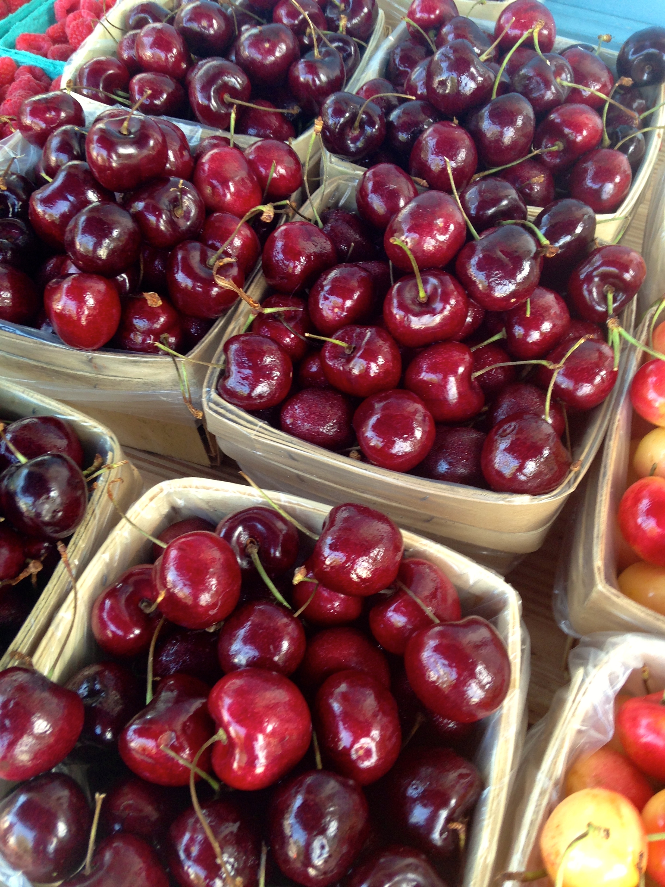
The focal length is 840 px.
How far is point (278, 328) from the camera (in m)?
0.289
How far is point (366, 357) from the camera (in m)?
0.267
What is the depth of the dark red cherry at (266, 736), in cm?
20.8
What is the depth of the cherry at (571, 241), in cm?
31.3
